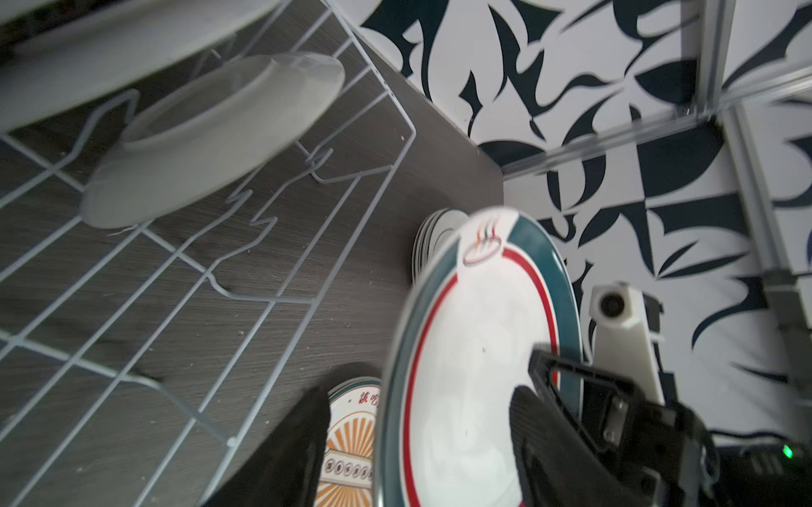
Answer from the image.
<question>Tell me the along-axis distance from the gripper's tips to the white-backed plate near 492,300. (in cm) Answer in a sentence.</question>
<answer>The forward offset of the white-backed plate near 492,300 from the gripper's fingertips along the gripper's axis is 6.4 cm.</answer>
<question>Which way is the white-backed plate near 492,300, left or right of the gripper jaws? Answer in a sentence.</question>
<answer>To grasp the white-backed plate near 492,300, the jaws have to slide right.</answer>
